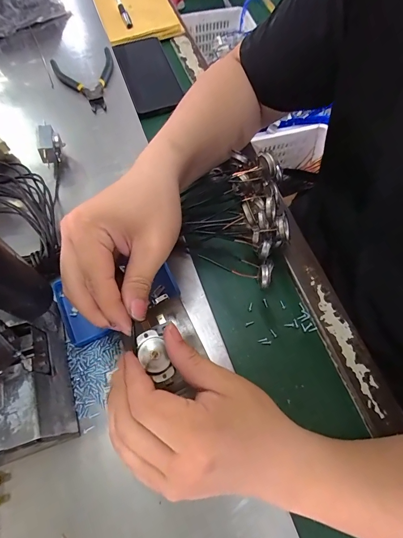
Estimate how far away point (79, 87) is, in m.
0.445
